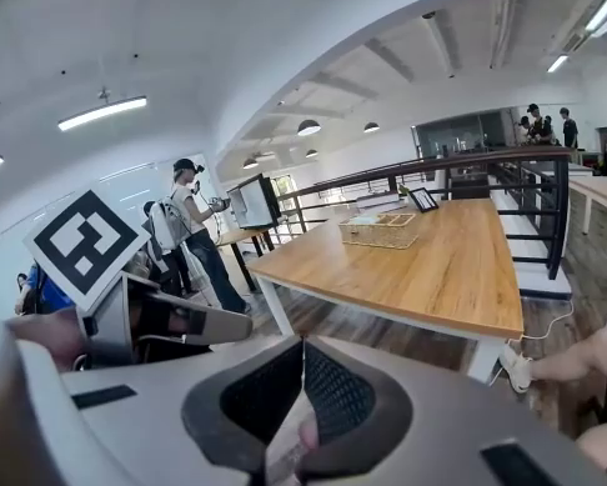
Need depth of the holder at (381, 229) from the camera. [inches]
25.4 in

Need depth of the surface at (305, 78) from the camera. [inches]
63.9 in

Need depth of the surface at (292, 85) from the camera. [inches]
68.4 in

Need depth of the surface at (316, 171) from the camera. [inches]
285.1 in

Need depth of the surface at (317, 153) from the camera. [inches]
271.4 in

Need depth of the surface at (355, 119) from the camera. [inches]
219.7 in

